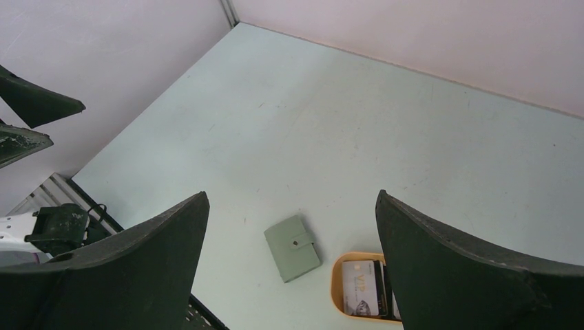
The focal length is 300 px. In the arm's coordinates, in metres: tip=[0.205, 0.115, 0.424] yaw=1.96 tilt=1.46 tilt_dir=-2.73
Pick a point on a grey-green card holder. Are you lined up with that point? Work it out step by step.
Grey-green card holder: pixel (290, 240)
Going straight down, the gripper lands at: (341, 305)
Offset right in the image ≈ -0.084 m
Offset up in the image ≈ 0.110 m
Image right, in the arm's axes = (cos(yaw), sin(yaw)) = (cos(1.96), sin(1.96)) = (-0.379, 0.925)
Image up, in the arm's axes = (-sin(yaw), cos(yaw)) = (-0.925, -0.379)
Move = offset right * image right + offset up * image up = -0.084 * (-0.379, 0.925) + 0.110 * (-0.925, -0.379) = (-0.070, -0.119) m
Target = tip + move = (0.205, 0.115) + (-0.070, -0.119) = (0.135, -0.004) m
Distance to move = sqrt((-0.070)^2 + (-0.119)^2) = 0.138 m
Lined up (within 0.02 m)? 0.138 >= 0.02, so no
